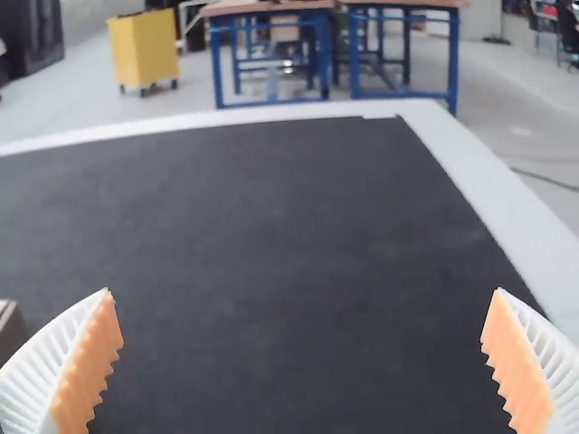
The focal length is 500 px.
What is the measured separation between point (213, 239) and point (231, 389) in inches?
9.30

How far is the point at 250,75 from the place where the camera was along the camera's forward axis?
15.319 feet

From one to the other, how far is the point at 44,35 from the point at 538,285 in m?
7.812

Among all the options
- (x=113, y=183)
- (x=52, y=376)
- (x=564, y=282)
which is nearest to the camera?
(x=52, y=376)

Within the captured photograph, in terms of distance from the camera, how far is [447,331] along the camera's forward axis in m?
0.395

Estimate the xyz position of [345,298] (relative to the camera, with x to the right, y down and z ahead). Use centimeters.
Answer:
(4.4, 6.4, 44.8)

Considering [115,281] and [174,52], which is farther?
[174,52]

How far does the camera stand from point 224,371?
0.372 metres

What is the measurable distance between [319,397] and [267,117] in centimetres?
73.9

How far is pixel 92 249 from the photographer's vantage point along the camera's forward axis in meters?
0.554

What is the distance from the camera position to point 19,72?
619.0 centimetres

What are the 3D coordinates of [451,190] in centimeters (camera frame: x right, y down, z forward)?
(20.7, -5.0, 63.8)

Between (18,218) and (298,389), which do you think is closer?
(298,389)

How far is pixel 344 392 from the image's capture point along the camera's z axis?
13.59 inches

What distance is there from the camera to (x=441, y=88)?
13.298 ft

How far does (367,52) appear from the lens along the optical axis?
4.608m

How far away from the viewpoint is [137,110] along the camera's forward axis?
3.953m

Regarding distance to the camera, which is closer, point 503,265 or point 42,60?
point 503,265

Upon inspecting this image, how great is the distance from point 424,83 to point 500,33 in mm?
4059

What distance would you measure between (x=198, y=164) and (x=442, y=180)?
0.379 m

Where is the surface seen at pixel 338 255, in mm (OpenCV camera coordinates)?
(44, 29, 515)

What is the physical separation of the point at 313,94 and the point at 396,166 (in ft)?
10.649

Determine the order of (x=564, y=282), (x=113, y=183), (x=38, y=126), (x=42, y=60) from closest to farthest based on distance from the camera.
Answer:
(x=564, y=282)
(x=113, y=183)
(x=38, y=126)
(x=42, y=60)
